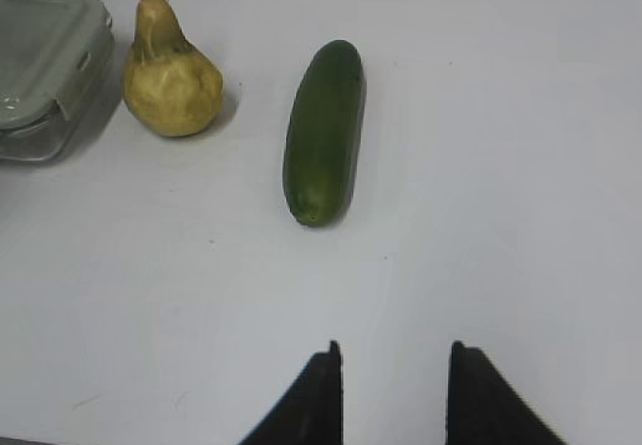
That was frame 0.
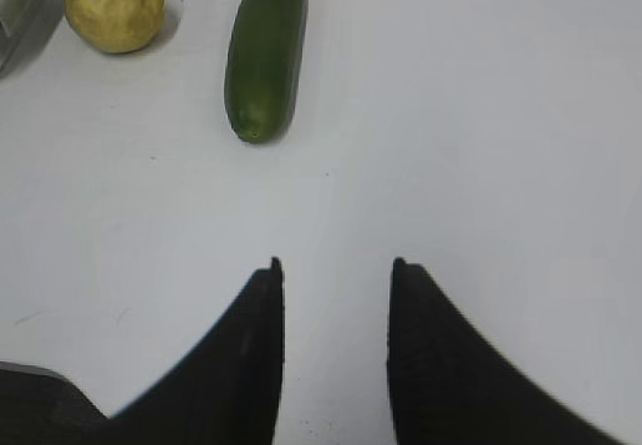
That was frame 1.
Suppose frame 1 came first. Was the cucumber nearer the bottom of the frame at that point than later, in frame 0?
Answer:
no
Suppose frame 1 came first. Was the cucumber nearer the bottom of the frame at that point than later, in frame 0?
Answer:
no
